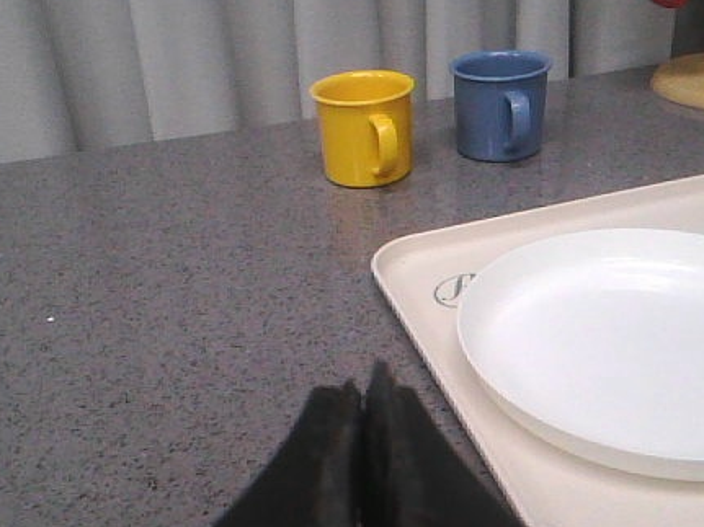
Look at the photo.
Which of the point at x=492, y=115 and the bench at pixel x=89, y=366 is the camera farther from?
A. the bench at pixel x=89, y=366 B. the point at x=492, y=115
B
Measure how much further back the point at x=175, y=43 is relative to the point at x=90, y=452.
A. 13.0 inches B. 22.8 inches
A
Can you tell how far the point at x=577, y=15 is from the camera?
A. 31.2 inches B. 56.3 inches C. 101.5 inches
A
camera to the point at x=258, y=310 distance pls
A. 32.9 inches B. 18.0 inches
B
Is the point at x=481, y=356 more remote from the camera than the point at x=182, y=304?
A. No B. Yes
A
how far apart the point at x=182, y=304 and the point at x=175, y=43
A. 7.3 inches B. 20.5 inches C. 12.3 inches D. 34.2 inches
C
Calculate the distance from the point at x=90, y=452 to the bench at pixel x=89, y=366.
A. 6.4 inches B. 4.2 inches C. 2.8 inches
C
